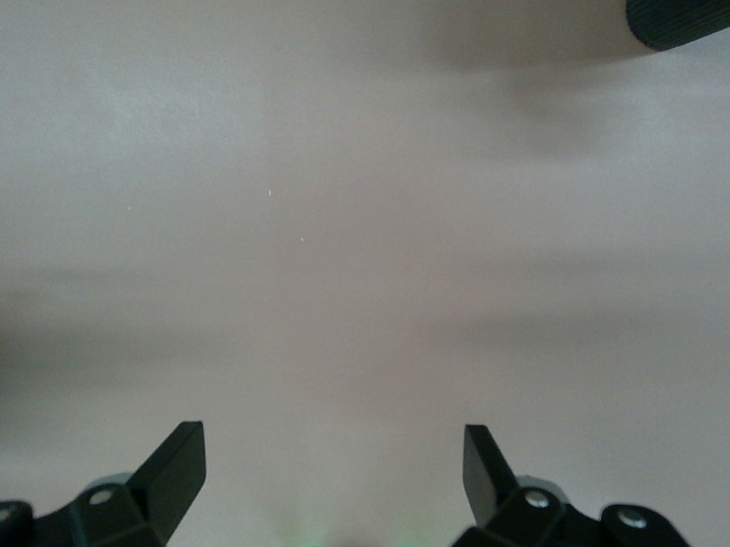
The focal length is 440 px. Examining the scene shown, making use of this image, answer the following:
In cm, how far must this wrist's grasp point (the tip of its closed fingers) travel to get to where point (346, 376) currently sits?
43.0

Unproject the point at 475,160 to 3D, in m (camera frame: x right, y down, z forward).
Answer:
(0.126, -0.136, 0.520)

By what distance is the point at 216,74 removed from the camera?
50.0 cm

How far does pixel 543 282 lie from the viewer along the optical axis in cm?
55.4

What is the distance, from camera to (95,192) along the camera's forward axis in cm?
53.2

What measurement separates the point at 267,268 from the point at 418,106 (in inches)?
10.43

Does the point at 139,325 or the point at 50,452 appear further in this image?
the point at 50,452

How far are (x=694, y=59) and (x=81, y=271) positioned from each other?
77.1 cm

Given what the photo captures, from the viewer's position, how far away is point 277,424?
0.61 meters

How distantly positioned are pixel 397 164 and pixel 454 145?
0.07 meters

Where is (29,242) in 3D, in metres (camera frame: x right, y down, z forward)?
(-0.424, -0.042, 0.547)

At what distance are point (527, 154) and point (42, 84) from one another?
22.34 inches

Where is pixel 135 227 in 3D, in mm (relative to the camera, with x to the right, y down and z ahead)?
(-288, -59, 542)

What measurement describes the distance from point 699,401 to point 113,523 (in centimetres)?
71.7

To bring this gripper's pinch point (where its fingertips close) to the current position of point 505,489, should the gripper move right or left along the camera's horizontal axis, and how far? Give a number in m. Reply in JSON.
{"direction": "right", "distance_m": 0.047}

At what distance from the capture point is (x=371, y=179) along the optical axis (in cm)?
52.6

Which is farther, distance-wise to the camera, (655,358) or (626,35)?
(655,358)

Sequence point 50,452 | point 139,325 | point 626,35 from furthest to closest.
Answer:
point 50,452, point 139,325, point 626,35

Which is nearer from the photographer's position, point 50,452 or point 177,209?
point 177,209

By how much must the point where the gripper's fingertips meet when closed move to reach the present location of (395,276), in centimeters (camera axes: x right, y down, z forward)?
(4.5, -5.8, 39.0)

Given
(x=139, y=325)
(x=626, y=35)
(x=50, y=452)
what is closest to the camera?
(x=626, y=35)

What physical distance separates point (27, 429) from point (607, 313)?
80.0 cm

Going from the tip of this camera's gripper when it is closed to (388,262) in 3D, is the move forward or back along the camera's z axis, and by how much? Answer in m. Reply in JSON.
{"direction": "forward", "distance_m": 0.386}

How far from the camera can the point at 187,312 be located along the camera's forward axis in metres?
0.57

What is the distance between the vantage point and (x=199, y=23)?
19.17 inches

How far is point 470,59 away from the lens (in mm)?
494

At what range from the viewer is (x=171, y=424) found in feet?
1.99
